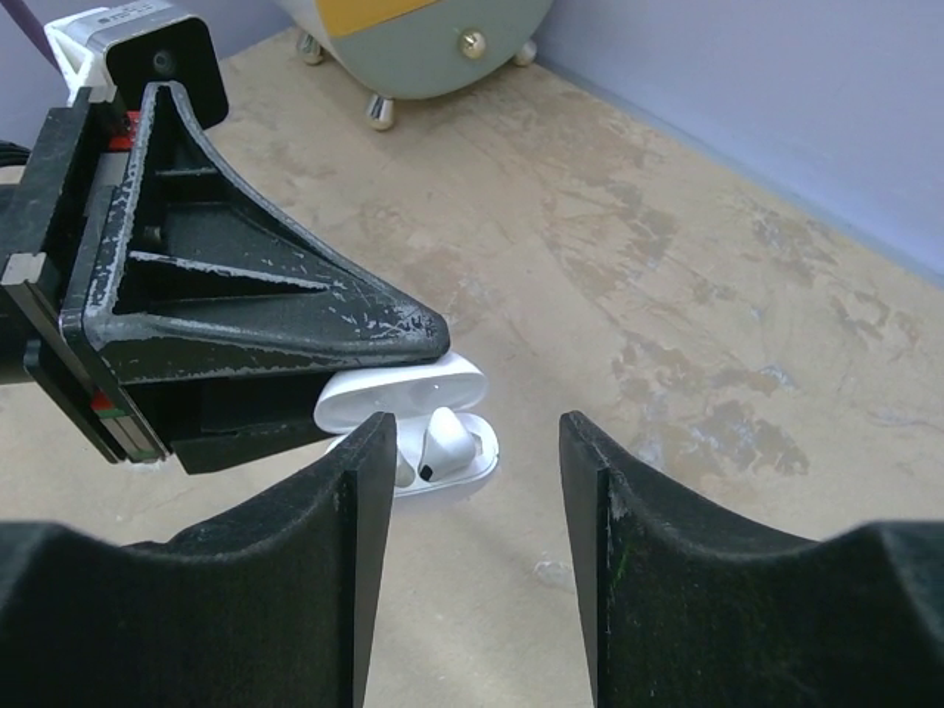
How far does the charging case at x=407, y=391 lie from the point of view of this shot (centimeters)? 15.3 cm
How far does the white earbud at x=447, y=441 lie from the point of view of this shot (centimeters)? 15.0 cm
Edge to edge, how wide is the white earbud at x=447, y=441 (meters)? 0.014 m
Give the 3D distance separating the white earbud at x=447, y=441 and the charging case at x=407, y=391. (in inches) 0.7 in
